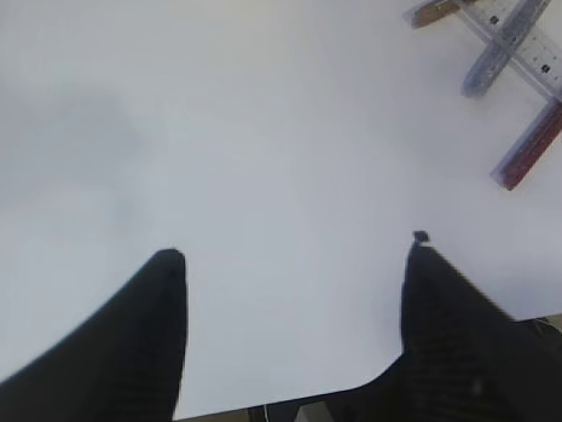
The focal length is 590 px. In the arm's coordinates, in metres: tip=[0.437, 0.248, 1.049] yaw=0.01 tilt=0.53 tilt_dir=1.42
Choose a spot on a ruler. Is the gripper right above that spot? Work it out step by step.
Ruler: pixel (540, 62)
Going straight down, the gripper lands at: (248, 246)
Gap right in the image: about 0.212 m
Gap up in the image: about 0.135 m
Image right, in the arm's axes = (cos(yaw), sin(yaw)) = (cos(0.01), sin(0.01)) = (1.000, 0.010)
Image up, in the arm's axes = (-sin(yaw), cos(yaw)) = (-0.010, 1.000)
Move = gap right * image right + gap up * image up = 0.212 * (1.000, 0.010) + 0.135 * (-0.010, 1.000) = (0.211, 0.137) m
Target = tip + move = (0.437, 0.248) + (0.211, 0.137) = (0.648, 0.385) m
Distance to move = sqrt(0.211^2 + 0.137^2) = 0.252 m
Lined up (within 0.02 m)? 0.252 >= 0.02, so no
